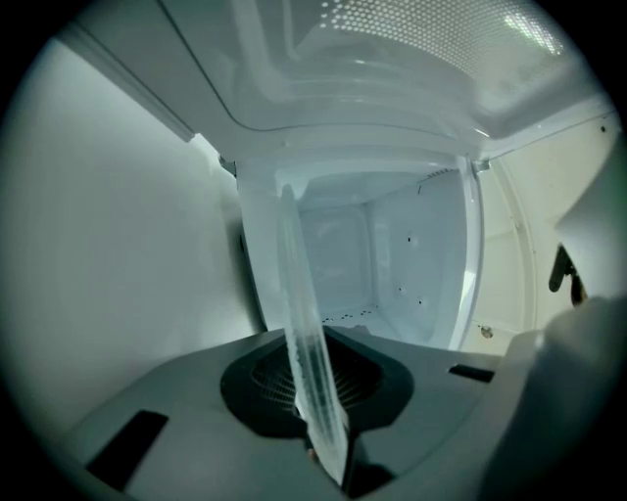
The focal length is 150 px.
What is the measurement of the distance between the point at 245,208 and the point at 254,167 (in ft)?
0.100

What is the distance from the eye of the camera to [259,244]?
0.345 ft

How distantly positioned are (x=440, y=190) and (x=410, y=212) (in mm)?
73

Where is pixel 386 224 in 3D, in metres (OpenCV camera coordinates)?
(0.160, -0.063, 0.292)

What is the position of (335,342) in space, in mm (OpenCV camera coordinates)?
(15, 56, 84)

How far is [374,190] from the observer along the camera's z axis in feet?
0.743

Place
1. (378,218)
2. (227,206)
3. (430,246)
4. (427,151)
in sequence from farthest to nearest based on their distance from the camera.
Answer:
(378,218) → (430,246) → (227,206) → (427,151)

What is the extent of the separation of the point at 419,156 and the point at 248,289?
19.8 centimetres

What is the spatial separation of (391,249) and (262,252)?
0.286 meters

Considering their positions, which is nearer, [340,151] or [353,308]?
[340,151]

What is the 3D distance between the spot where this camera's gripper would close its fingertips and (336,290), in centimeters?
28.2

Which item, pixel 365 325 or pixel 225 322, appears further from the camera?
pixel 365 325

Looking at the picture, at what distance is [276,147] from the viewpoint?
2.95 inches

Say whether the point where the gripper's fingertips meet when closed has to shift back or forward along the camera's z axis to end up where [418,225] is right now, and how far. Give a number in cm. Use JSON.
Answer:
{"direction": "forward", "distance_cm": 8.3}

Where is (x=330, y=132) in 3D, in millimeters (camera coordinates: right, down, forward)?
(11, -68, 69)

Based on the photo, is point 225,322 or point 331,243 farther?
point 331,243

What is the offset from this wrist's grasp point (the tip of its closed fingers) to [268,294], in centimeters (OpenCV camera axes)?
(-4.1, -2.2, 0.0)

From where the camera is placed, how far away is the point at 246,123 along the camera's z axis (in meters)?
0.053

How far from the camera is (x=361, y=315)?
0.364 meters

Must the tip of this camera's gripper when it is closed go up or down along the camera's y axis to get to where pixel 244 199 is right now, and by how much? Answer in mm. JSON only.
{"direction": "up", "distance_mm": 94}

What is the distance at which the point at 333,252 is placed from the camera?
0.367 metres

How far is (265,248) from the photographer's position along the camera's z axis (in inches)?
4.16

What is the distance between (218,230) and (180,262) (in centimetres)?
4.9

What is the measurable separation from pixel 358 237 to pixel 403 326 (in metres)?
0.228

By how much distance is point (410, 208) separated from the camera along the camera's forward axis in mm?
196

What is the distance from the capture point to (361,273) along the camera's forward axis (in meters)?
0.375

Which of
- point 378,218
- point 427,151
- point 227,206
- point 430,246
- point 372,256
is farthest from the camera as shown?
point 372,256
